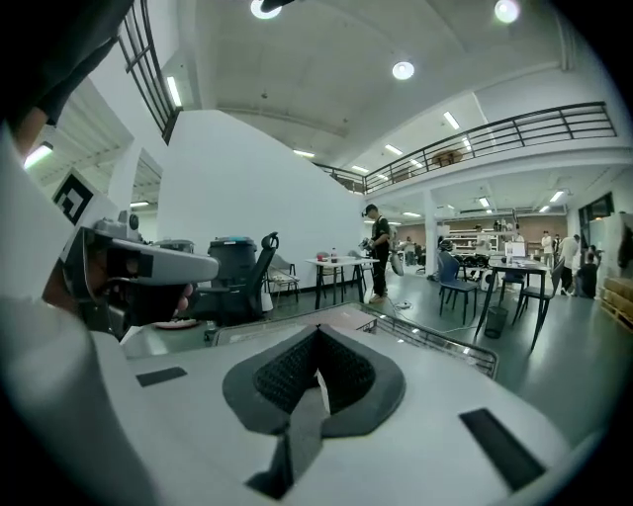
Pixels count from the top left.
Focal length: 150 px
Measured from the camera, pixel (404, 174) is 13.9 feet away.
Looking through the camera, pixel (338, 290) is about 9.8 feet away.
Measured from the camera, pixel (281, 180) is 8.3 feet away.
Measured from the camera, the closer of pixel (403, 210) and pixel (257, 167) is pixel (257, 167).
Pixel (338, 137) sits 19.1 feet from the camera.
